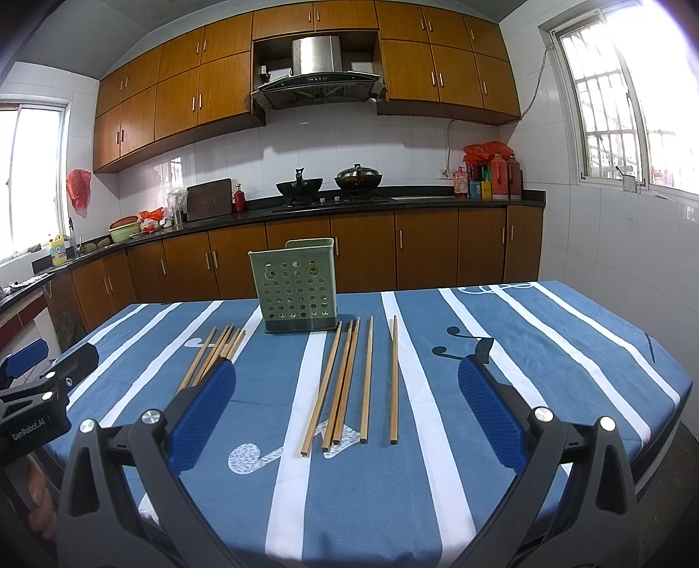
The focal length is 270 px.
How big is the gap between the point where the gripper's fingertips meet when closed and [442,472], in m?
0.16

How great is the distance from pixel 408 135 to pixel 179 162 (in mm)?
1940

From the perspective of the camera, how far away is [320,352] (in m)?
0.38

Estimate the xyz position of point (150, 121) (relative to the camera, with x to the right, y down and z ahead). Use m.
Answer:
(-1.515, -1.250, 1.332)

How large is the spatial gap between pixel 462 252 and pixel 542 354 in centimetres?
141.7

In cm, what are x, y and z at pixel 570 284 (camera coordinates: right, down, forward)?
(149.5, -0.5, 135.3)

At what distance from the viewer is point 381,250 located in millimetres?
1587

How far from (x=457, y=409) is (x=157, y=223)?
2.44 m

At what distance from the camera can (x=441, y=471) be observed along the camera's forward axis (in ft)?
0.60

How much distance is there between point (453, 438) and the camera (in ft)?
0.70

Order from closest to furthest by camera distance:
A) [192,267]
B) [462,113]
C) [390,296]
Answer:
1. [390,296]
2. [192,267]
3. [462,113]

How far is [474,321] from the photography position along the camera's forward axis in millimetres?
434

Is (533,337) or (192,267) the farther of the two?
(192,267)

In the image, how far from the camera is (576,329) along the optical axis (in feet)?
1.15

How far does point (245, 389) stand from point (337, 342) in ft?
0.50

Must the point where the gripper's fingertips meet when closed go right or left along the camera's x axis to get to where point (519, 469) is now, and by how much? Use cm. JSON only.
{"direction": "right", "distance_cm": 5.0}

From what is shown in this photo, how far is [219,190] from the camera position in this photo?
1.87m

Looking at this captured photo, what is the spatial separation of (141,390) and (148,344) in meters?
0.15

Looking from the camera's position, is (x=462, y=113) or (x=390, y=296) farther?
(x=462, y=113)

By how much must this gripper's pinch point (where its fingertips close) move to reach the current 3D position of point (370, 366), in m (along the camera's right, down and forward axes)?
(0.027, 0.069, 0.208)

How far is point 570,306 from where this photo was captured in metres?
0.44

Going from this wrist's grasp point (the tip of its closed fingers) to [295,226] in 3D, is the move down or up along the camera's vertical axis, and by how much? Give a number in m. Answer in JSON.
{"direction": "up", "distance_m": 0.374}

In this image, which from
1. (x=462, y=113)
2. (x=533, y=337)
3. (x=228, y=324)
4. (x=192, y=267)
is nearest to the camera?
(x=533, y=337)

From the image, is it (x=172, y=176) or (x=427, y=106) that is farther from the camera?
(x=172, y=176)

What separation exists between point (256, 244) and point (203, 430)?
5.111 feet

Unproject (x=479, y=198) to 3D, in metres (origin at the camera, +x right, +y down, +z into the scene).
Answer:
(0.957, -0.632, 1.727)

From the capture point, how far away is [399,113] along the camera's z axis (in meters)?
1.78
